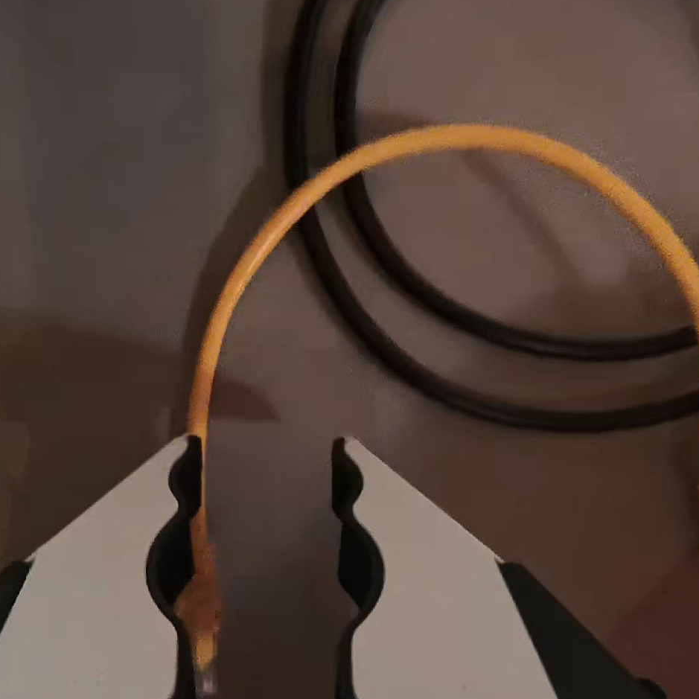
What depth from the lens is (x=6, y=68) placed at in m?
0.173

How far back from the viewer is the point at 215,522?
157 millimetres

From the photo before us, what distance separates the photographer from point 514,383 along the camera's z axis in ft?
0.596

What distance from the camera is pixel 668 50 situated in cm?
21.0

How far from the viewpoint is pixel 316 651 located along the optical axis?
0.155 meters

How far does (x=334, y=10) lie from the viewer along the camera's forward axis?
0.194 metres

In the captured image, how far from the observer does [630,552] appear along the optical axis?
178 mm

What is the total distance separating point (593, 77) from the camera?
0.205m
